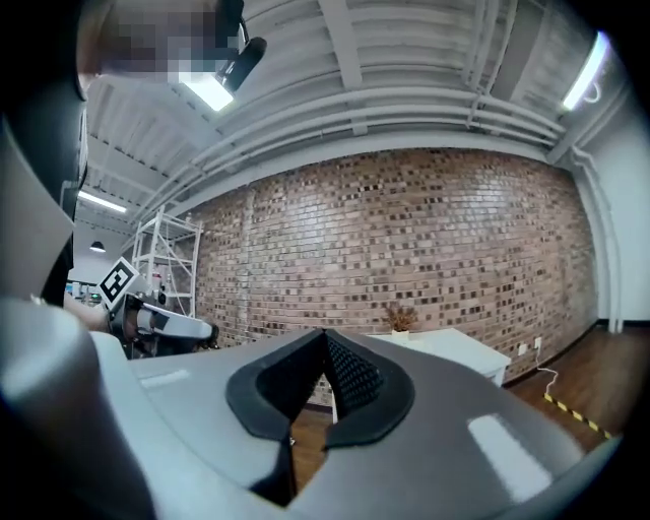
Q: Estimate depth: point (346, 349).
(a) 0.08 m
(b) 0.04 m
(c) 0.06 m
(d) 0.11 m
A: a
Q: the depth at point (280, 183)?
(a) 4.17 m
(b) 1.52 m
(c) 2.52 m
(d) 0.92 m
A: b
Q: Depth ordering question: point (267, 342) in front of point (255, 329) relative to the camera?
(a) No
(b) Yes
A: b
